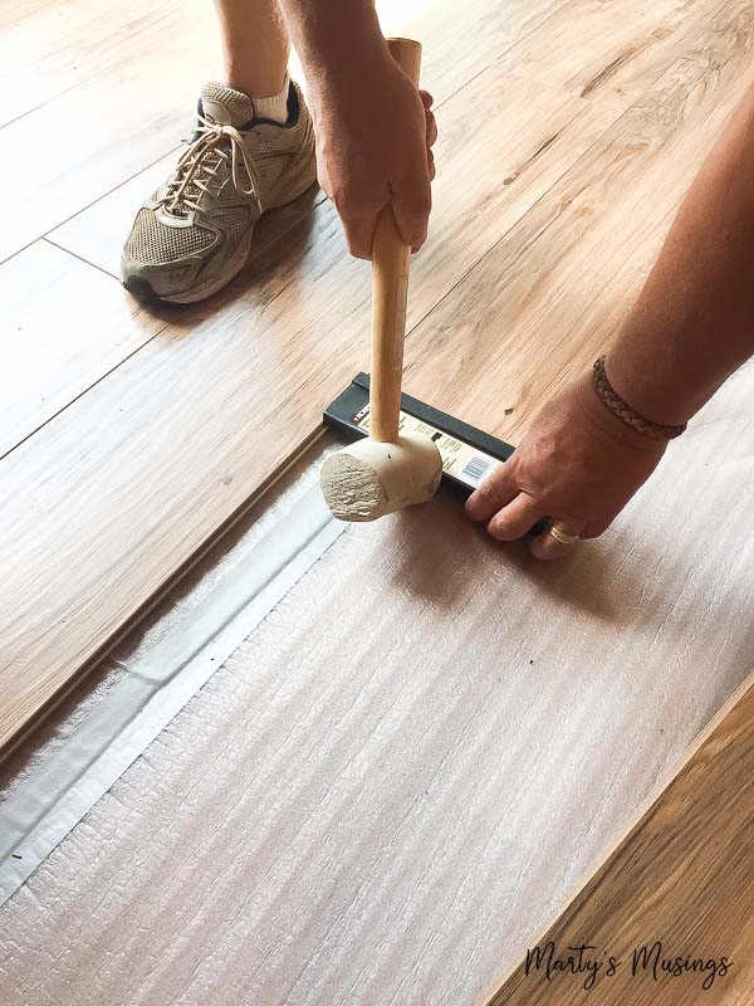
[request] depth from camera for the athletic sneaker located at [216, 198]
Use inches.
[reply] Depth: 44.3 inches.
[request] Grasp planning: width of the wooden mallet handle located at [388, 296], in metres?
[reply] 0.023 metres, roughly.
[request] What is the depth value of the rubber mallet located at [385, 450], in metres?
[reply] Roughly 0.918 metres.
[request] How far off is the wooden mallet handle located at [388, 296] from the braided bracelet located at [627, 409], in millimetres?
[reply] Around 174 millimetres.
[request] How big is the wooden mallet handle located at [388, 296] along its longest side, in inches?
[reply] Approximately 10.7 inches.
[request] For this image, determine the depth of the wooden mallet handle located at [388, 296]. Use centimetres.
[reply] About 84.8 centimetres from the camera.
